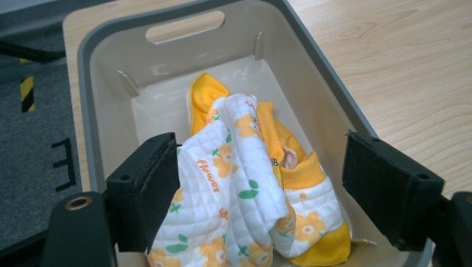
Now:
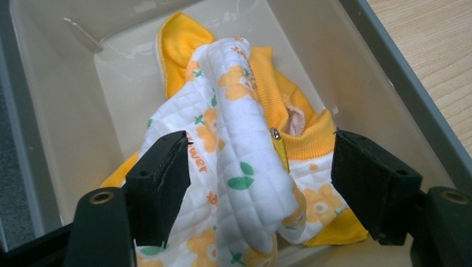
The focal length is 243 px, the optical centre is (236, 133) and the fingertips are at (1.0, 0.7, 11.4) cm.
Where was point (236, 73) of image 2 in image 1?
[247, 119]
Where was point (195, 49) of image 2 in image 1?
[214, 100]
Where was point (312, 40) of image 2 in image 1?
[303, 99]
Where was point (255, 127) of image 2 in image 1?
[260, 156]
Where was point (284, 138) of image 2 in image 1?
[281, 168]
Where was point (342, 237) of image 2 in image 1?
[326, 260]
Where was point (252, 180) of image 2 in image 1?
[257, 191]
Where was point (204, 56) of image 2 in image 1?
[222, 105]
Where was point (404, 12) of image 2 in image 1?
[375, 84]
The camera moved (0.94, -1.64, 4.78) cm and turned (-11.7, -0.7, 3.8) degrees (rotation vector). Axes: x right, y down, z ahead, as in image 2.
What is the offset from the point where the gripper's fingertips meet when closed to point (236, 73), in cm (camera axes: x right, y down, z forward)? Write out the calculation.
Same point in image 1: (247, 119)
Lens distortion: small
With the camera's turn undone = (247, 119) rotated by (11.7, 0.7, -3.8) degrees = (248, 67)
Disparity in x = 248 - 236 = 12 px
Pixels from centre = 248 - 236 = 12 px
Depth = (focal length * move right - pixels from centre * move ahead) / disparity = (243 * 0.94 - 12 * 4.78) / 12 = (228.42 - 57.36) / 12 = 171.06 / 12 = 14.3 cm
Right of the camera = (x - centre x) * depth / focal length = (236 - 236) * 14.3 / 243 = 0.0 cm
Down from the camera = (y - centre y) * depth / focal length = (73 - 133) * 14.3 / 243 = -3.5 cm
From the fingertips = (right, down, depth) - fingertips = (0.0, -3.5, 14.3) - (1.0, 0.7, 11.4) = (-1.0, -4.2, 2.9) cm
Would closing now pinch that exact spot? no
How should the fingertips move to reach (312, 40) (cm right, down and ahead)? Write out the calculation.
Same point in image 1: (303, 99)
Lens distortion: small
With the camera's turn undone = (303, 99) rotated by (11.7, 0.7, -3.8) degrees = (306, 41)
Disparity in x = 306 - 312 = -6 px, too small to triangulate
Depth ≈ 18.5 cm
Right of the camera = (x - centre x) * depth / focal length = (312 - 236) * 18.5 / 243 = 5.8 cm
Down from the camera = (y - centre y) * depth / focal length = (40 - 133) * 18.5 / 243 = -7.1 cm
From the fingertips = (right, down, depth) - fingertips = (5.8, -7.1, 18.5) - (1.0, 0.7, 11.4) = (4.8, -7.8, 7.1) cm
Would closing now pinch that exact spot? no
